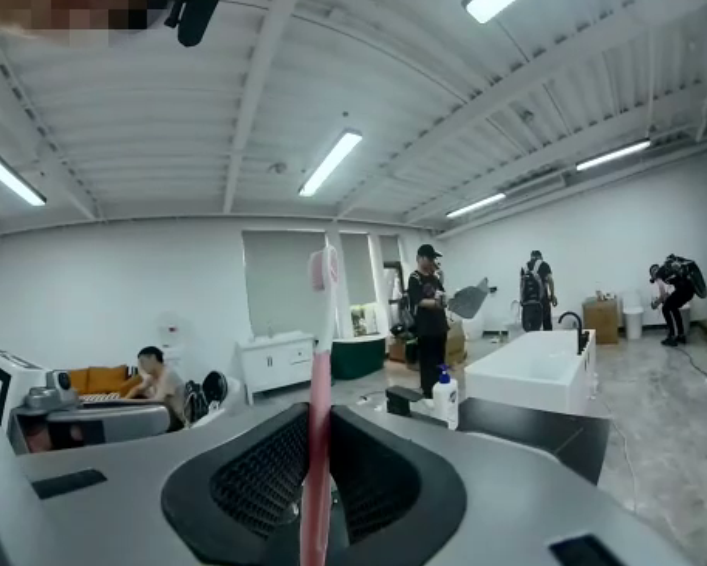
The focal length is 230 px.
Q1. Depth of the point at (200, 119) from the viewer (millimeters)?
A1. around 1563 mm

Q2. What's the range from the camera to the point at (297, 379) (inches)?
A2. around 121.0 in

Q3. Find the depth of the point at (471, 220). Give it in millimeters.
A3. around 4866 mm

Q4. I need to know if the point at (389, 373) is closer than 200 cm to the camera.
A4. no

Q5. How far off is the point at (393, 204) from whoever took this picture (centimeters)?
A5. around 444.4 cm

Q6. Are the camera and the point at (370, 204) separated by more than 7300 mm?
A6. no

